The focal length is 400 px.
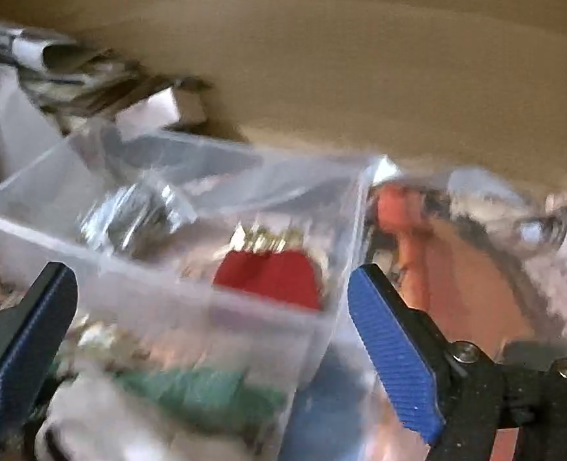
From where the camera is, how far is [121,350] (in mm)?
239

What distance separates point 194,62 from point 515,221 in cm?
39.9

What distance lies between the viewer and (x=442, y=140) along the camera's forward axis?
38.1 centimetres

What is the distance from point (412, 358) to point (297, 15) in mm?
348

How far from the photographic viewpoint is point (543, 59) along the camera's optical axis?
30.4cm

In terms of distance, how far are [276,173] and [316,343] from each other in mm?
175

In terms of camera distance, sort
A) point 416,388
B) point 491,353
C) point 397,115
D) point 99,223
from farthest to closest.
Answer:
point 397,115
point 99,223
point 491,353
point 416,388

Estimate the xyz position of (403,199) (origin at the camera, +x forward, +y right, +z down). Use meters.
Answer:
(0.421, 0.131, -0.030)

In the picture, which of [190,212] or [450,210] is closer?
[190,212]

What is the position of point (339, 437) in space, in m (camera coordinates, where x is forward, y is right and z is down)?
(0.207, 0.036, 0.119)

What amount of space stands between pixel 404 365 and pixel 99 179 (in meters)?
0.349

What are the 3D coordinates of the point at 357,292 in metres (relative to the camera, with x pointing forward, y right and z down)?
(0.115, 0.022, 0.018)

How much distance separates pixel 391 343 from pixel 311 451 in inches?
5.55

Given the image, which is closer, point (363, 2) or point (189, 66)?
point (363, 2)

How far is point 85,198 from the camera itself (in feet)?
1.115

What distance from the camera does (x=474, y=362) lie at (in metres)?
0.080

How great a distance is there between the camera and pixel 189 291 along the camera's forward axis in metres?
0.200

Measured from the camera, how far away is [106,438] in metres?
0.124

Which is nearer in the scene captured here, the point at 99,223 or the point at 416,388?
the point at 416,388

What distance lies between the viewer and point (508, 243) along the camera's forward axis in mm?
372

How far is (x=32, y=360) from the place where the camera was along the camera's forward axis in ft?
0.245

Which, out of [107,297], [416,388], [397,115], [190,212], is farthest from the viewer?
[397,115]

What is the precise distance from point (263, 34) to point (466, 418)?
1.239 ft
